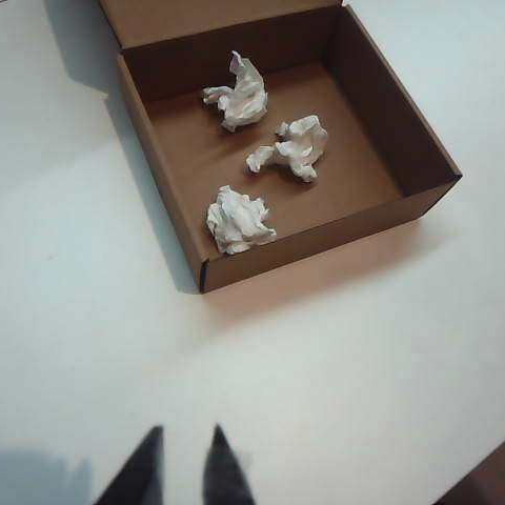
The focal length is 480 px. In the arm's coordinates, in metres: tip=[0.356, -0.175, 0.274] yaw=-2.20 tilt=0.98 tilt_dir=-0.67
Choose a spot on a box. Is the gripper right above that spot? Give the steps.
Box: pixel (384, 168)
Spot straight below the gripper: (194, 483)
Error right in the picture ≈ 0.151 m
Error up in the picture ≈ 0.251 m
Picture right, in the arm's axes = (cos(yaw), sin(yaw)) = (cos(-2.20), sin(-2.20)) = (-0.589, -0.808)
Picture up, in the arm's axes = (-sin(yaw), cos(yaw)) = (0.808, -0.589)
Move = error right × picture right + error up × picture up = 0.151 × (-0.589, -0.808) + 0.251 × (0.808, -0.589) = (0.114, -0.270) m
Goal = tip + move = (0.356, -0.175) + (0.114, -0.270) = (0.470, -0.445) m
Distance to move = √(0.114² + (-0.270)²) = 0.293 m
Lined up (within 0.02 m)? 0.293 ≥ 0.02, so no
